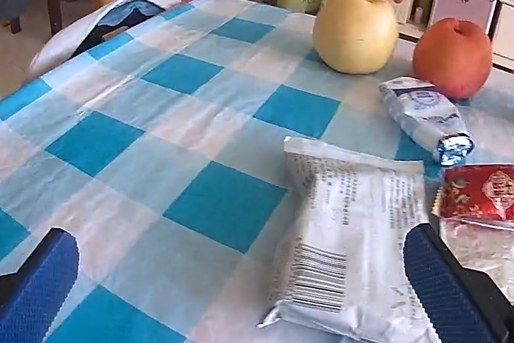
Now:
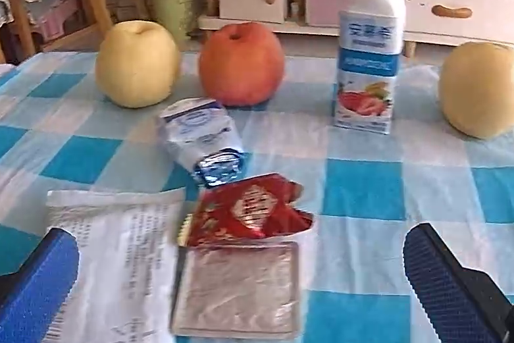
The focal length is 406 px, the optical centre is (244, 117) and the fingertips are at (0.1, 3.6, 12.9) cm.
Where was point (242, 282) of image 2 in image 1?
[491, 257]
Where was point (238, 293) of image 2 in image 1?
[490, 266]
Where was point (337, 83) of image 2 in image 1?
out of view
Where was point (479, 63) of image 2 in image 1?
out of view
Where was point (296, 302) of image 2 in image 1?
out of view
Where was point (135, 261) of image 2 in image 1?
[399, 223]
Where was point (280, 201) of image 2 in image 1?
out of view
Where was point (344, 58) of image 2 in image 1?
out of view
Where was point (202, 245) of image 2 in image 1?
[453, 217]
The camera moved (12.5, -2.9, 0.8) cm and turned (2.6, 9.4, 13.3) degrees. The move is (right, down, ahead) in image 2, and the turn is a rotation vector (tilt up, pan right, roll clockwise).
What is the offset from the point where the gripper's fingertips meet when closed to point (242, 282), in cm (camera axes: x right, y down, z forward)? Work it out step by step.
Match in image 1: (491, 257)
Lens distortion: too large to triangulate
Depth by eye ≈ 20.1 cm
Right of the camera ≈ -0.1 cm
Down from the camera ≈ 8.7 cm
From the fingertips = (right, down, depth) − fingertips = (-0.1, 8.7, 20.1) − (0.1, 3.6, 12.9) = (-0.2, 5.1, 7.2) cm
Is that point where the fingertips would close? no
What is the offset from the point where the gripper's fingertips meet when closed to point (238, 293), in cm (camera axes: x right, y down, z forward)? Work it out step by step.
Match in image 1: (490, 266)
Lens distortion: too large to triangulate
Depth by eye ≈ 19.6 cm
Right of the camera ≈ -0.3 cm
Down from the camera ≈ 9.1 cm
From the fingertips = (right, down, depth) − fingertips = (-0.3, 9.1, 19.6) − (0.1, 3.6, 12.9) = (-0.4, 5.5, 6.7) cm
Is that point where the fingertips would close? no
